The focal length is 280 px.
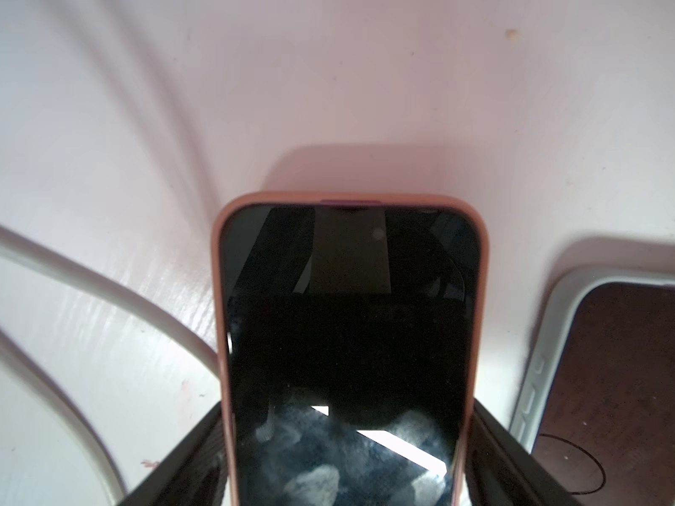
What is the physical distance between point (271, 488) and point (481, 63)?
13.5cm

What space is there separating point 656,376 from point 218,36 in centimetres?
19.2

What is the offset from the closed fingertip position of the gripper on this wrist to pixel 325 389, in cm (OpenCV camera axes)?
(-0.6, -1.4, -1.5)

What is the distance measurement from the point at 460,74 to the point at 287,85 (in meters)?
0.05

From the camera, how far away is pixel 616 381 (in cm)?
10.8

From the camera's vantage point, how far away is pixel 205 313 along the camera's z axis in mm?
106

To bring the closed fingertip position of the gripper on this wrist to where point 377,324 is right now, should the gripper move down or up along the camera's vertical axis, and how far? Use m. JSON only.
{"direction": "up", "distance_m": 0.031}

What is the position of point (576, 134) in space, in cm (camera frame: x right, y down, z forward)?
(7.9, -3.6, 9.0)

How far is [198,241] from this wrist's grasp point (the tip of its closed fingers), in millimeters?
74

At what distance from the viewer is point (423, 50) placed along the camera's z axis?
8.5 cm

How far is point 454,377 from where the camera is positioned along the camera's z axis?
3.15 inches

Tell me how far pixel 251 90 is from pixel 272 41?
0.01 meters

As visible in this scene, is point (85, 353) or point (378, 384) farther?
point (85, 353)

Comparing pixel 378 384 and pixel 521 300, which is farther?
pixel 521 300

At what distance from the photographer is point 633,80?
8.6cm

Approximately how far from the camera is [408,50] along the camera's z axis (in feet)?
0.28

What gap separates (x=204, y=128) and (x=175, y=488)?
0.293 ft

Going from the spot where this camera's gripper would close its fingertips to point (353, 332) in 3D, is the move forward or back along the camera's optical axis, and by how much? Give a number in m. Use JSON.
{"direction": "back", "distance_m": 0.017}

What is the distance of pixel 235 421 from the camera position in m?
0.08

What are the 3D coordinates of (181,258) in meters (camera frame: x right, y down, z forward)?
(-0.054, 0.002, 0.100)

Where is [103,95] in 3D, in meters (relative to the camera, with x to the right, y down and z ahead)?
(-0.070, -0.044, 0.087)

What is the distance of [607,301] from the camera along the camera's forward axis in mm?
95

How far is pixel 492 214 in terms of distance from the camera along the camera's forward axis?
9.7cm

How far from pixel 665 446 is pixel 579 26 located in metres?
0.16

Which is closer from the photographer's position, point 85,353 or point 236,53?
point 236,53
